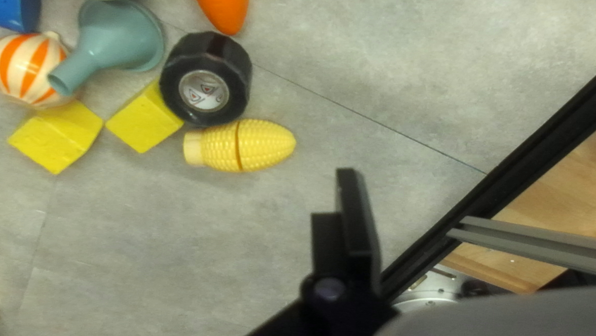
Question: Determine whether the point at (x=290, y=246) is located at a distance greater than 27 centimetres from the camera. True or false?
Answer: true

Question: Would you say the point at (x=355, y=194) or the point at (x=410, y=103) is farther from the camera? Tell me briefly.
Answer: The point at (x=410, y=103) is more distant.

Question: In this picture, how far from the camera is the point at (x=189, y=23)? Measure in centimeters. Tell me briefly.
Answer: Looks like 34.0 centimetres.

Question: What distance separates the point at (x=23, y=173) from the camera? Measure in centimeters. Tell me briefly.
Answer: 43.8 centimetres or so.

